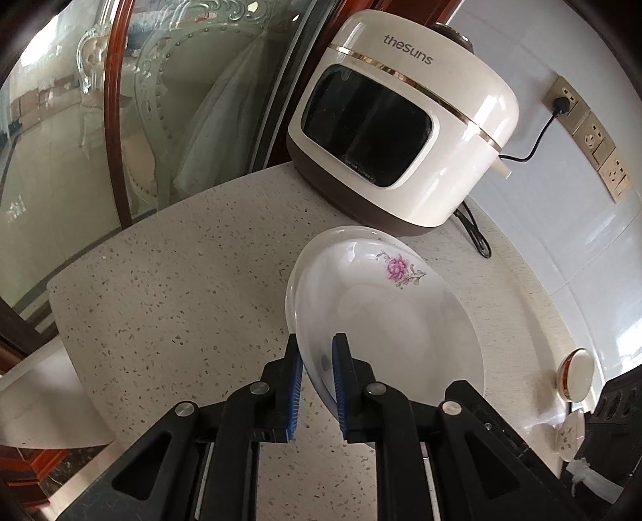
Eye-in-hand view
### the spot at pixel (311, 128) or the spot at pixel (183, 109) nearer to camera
The spot at pixel (311, 128)

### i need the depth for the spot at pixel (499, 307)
About 0.296 m

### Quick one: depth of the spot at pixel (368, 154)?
About 0.178 m

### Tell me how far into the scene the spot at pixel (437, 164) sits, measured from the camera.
About 0.167 m

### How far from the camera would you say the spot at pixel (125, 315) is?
About 0.119 m

